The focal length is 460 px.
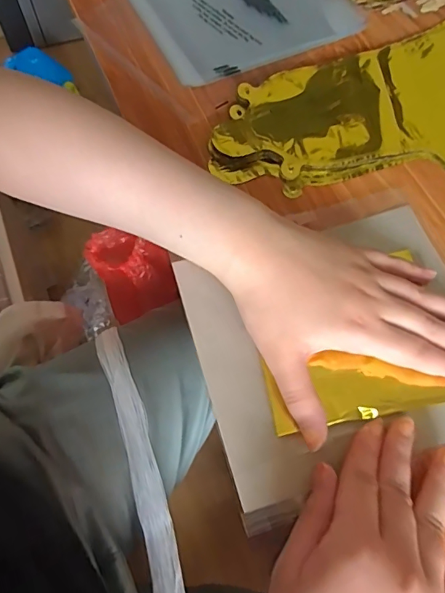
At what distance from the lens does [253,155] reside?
0.371 metres

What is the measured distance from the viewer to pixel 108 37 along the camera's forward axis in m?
0.439

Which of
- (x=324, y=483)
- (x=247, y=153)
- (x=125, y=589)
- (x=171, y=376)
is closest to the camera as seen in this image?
(x=324, y=483)

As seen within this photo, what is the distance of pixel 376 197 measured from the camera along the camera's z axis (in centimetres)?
35.8

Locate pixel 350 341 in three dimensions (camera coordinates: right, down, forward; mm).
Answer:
(77, 26, 281)

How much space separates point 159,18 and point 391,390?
417mm

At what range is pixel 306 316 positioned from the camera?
0.278 metres

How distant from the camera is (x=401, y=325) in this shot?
0.287 meters

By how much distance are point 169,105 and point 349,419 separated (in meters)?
0.291

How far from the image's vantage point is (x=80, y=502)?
44.3 centimetres

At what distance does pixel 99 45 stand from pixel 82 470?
422mm

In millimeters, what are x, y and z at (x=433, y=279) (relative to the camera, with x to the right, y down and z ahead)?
(149, -13, 327)

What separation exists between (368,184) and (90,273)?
31.13 inches

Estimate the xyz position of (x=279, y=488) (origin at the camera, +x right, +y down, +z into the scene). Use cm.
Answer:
(3.3, 11.0, 27.5)

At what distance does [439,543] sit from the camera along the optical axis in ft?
0.802

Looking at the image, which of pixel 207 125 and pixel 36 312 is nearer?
pixel 207 125

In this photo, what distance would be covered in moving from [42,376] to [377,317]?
0.378m

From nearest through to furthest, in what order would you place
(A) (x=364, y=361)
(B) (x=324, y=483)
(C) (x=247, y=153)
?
(B) (x=324, y=483), (A) (x=364, y=361), (C) (x=247, y=153)

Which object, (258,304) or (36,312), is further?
(36,312)

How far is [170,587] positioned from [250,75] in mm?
486

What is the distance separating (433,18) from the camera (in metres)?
0.456

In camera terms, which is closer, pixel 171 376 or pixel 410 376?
pixel 410 376

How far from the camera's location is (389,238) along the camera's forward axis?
0.346m
